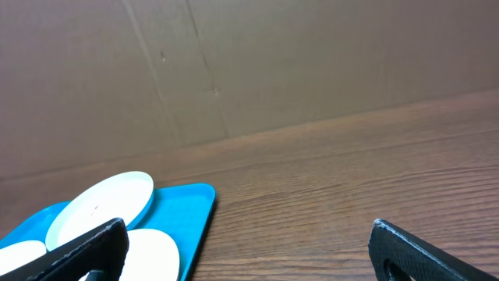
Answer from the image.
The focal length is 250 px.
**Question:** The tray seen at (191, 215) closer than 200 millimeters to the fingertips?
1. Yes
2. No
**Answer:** 2

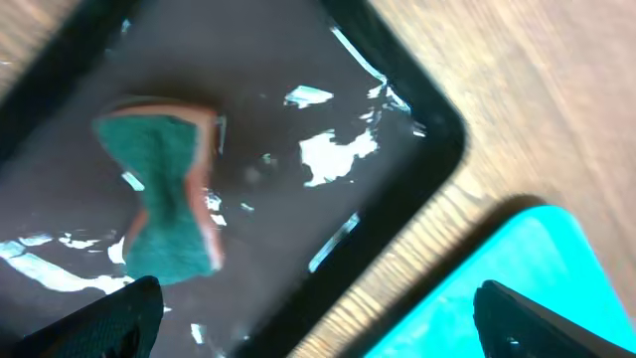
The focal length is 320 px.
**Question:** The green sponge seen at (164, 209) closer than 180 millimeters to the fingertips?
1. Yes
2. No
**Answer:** 1

